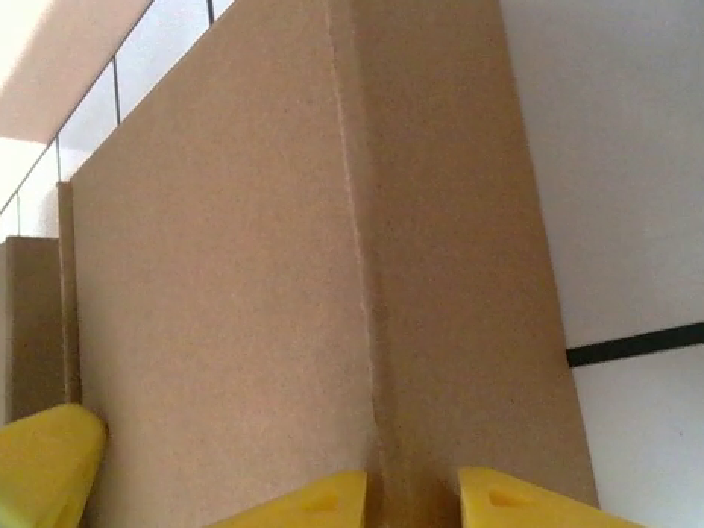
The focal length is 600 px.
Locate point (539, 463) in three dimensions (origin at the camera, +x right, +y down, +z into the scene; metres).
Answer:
(0.034, 0.036, 0.105)

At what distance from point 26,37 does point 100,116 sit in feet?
0.162

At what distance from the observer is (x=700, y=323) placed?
10.2cm

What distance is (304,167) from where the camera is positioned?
0.356 feet

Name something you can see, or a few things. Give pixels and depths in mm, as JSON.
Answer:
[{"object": "narrow side strip", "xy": [460, 216], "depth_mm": 107}]

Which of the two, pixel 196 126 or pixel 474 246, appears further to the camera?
pixel 196 126

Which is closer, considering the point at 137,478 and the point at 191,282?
the point at 191,282

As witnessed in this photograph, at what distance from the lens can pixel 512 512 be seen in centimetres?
7.3

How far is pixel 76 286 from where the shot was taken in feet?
0.670

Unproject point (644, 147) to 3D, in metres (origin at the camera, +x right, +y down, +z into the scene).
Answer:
(0.056, -0.022, 0.111)

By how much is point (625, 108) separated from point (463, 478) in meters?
0.078

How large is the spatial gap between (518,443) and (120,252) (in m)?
0.125

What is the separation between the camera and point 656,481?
106mm

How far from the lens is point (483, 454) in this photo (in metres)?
0.096

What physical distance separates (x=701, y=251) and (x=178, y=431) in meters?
0.118

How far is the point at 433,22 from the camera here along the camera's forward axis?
0.115 metres

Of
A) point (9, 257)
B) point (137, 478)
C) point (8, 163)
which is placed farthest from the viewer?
point (8, 163)

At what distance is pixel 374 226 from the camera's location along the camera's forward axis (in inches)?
3.67
